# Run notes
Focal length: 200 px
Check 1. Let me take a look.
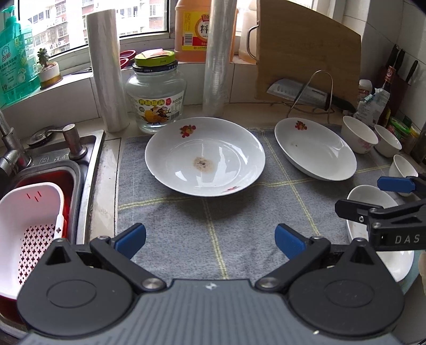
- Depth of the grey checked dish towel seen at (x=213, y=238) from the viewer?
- 23.4 centimetres
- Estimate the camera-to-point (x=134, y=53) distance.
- 35.5 centimetres
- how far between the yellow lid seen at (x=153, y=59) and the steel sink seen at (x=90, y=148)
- 20.6 centimetres
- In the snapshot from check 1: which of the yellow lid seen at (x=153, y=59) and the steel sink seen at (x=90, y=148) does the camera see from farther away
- the steel sink
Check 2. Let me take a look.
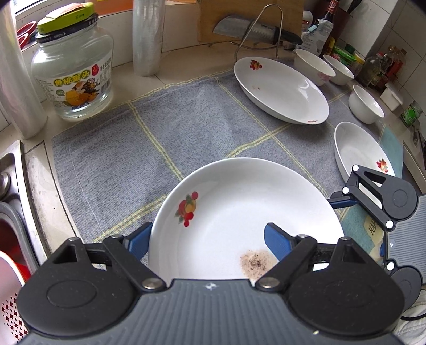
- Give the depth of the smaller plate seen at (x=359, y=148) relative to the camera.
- 30.0 centimetres
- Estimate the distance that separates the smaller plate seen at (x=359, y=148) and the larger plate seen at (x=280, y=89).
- 19.2 centimetres
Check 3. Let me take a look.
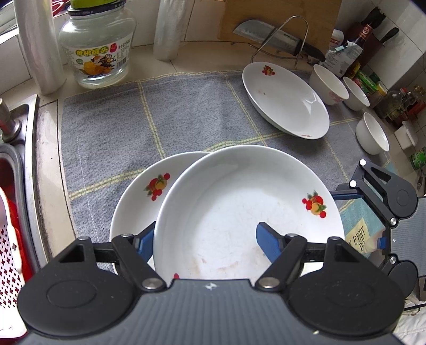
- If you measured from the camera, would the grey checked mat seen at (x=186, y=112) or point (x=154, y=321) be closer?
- point (x=154, y=321)
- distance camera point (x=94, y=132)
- 21.3 centimetres
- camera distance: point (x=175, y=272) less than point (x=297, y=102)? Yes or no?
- yes
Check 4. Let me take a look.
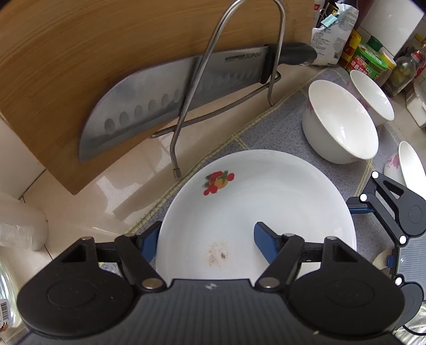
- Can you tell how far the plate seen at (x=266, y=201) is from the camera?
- 17.7 centimetres
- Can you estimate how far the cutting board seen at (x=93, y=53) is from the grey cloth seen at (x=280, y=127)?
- 20.5 centimetres
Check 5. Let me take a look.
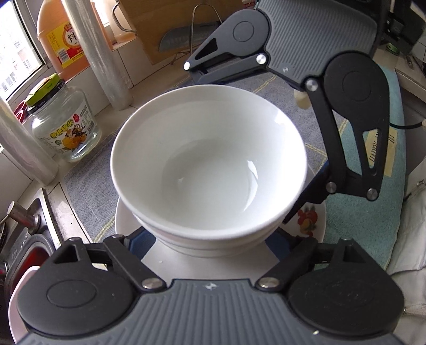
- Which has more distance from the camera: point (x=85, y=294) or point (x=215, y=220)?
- point (x=215, y=220)
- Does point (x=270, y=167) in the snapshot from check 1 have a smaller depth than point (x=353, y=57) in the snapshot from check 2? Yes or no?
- yes
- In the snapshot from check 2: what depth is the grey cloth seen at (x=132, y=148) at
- 21.4 centimetres
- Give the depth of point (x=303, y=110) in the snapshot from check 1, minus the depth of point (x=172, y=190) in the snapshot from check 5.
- 34.6 centimetres
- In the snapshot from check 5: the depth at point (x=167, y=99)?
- 12.3 centimetres
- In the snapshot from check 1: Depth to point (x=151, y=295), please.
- 5.2 centimetres
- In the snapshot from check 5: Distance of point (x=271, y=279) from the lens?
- 6.0 centimetres
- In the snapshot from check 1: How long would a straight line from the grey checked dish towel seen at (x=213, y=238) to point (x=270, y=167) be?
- 16.5 centimetres
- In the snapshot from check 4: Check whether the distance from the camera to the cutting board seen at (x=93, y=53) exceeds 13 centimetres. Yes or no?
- no
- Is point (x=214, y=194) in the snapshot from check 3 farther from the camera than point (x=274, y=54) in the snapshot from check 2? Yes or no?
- no
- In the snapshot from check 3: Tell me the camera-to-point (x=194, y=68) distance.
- 31.3 centimetres
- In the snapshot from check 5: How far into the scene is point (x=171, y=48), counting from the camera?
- 33.8 centimetres
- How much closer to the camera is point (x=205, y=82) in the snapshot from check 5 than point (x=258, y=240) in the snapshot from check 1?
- 9.1 centimetres
